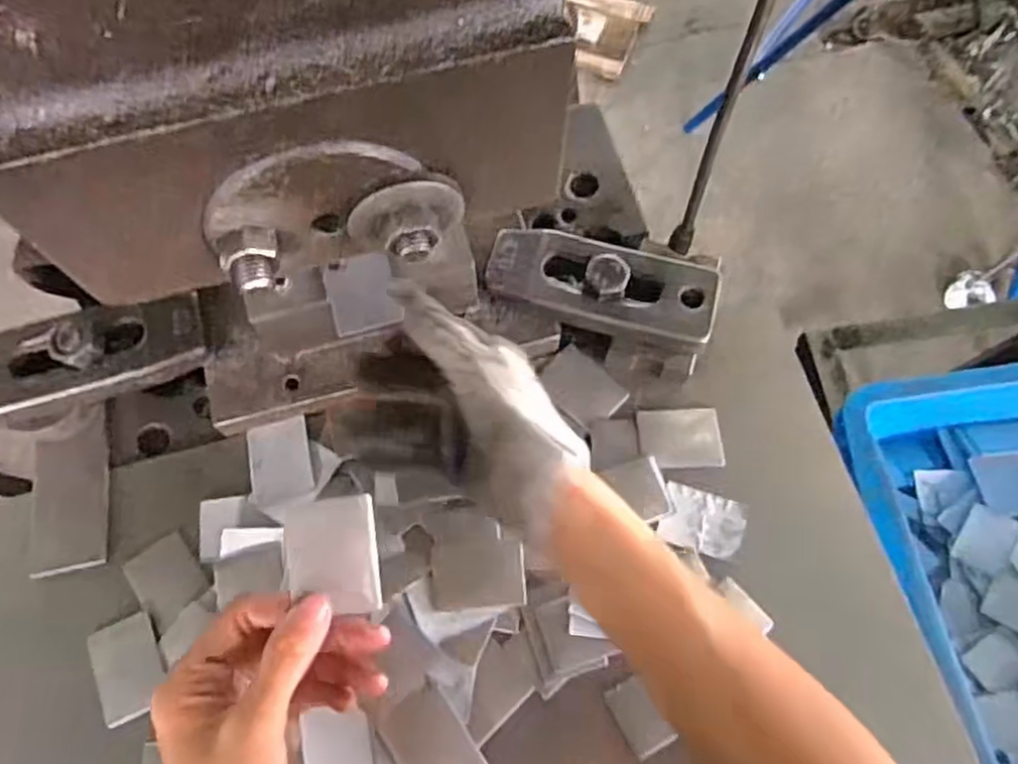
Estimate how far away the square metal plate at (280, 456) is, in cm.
42.5
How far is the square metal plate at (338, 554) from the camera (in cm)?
30.5
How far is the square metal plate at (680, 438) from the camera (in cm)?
43.0
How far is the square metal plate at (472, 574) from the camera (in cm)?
39.8
